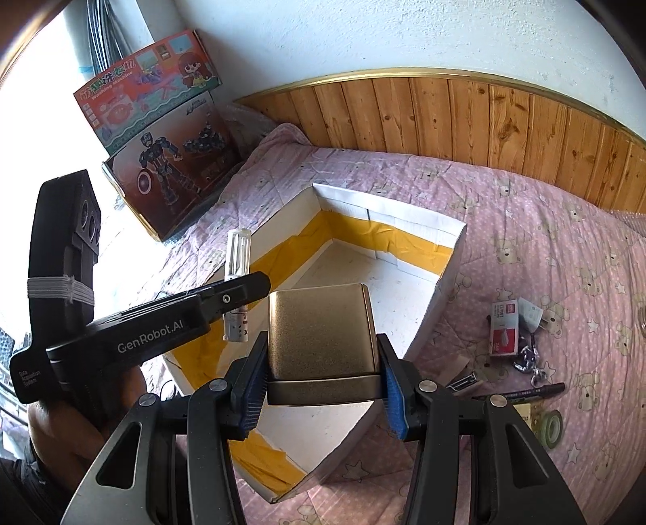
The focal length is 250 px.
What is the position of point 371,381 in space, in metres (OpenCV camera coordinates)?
(0.019, 0.042, 0.090)

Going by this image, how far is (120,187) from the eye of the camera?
48.6 centimetres

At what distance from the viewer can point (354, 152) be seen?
2.061ft

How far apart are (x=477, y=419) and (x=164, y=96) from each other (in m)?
0.943

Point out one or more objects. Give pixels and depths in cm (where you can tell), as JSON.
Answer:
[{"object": "black marker", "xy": [525, 393]}, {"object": "metal chain", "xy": [529, 364]}, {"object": "gold metal tin", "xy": [321, 335], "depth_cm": 10.0}, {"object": "bottle", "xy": [238, 259], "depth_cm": 16.8}, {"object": "pink bear-print quilt", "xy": [545, 226]}, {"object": "red-and-white packet", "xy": [504, 329], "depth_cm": 23.0}]

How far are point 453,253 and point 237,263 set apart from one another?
188 millimetres

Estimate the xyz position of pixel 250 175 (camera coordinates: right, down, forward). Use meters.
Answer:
(-0.216, -0.293, 0.679)

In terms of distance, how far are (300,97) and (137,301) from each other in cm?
72.0

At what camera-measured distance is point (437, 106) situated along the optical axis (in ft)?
1.363

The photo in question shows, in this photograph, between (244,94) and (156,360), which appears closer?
(156,360)

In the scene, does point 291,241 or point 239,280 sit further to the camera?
point 291,241

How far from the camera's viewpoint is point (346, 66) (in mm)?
451

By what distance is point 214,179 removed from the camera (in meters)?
0.776

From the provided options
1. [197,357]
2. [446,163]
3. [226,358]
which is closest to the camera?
[197,357]

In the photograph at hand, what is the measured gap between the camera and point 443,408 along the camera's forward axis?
0.063 m

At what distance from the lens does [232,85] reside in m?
0.660

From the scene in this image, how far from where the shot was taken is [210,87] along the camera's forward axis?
0.634m

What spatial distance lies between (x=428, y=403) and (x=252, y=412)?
0.059 m
